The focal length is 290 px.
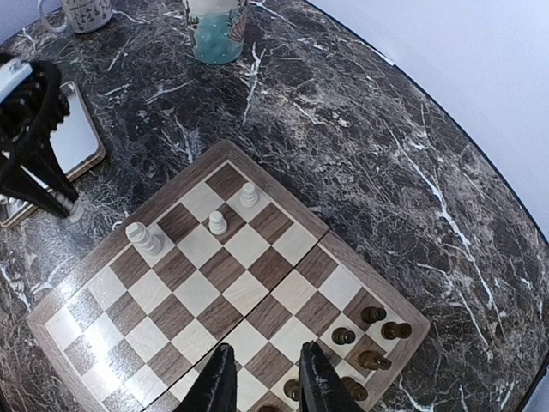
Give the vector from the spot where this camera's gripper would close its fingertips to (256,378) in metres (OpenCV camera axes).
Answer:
(-0.009, 0.090, 0.122)

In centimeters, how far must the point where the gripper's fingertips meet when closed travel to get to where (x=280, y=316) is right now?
15.0

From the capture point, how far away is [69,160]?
306mm

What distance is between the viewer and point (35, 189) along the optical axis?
0.161 metres

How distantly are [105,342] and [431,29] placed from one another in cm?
56.7

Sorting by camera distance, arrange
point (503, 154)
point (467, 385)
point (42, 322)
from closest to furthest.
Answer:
point (42, 322)
point (467, 385)
point (503, 154)

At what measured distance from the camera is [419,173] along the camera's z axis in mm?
336

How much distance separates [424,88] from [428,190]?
0.209 m

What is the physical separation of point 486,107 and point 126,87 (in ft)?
1.735

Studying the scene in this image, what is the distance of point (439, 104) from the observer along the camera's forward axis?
0.413m

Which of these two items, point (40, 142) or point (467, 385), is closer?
point (40, 142)

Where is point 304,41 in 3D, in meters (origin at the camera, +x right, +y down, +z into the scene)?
(0.060, -0.263, 0.418)

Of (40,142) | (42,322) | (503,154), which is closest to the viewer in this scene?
(40,142)

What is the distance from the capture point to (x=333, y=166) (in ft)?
1.078

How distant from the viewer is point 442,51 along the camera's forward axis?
0.353 meters

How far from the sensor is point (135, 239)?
208 mm

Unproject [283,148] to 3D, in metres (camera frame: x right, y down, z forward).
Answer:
(0.019, -0.067, 0.333)

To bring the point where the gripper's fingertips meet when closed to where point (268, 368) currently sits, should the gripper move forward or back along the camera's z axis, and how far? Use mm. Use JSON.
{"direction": "forward", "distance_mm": 126}

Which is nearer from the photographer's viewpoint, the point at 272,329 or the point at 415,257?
the point at 272,329

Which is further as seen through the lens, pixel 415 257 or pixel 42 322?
pixel 415 257

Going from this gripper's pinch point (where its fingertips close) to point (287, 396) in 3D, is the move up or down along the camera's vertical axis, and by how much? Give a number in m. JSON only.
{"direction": "down", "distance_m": 0.103}

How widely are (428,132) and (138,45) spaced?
0.464 metres

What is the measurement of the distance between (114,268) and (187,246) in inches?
2.87

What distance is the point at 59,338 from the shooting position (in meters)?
0.209

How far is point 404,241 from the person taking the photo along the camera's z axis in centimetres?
29.9

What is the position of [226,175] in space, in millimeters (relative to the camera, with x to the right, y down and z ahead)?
(-40, -30, 286)
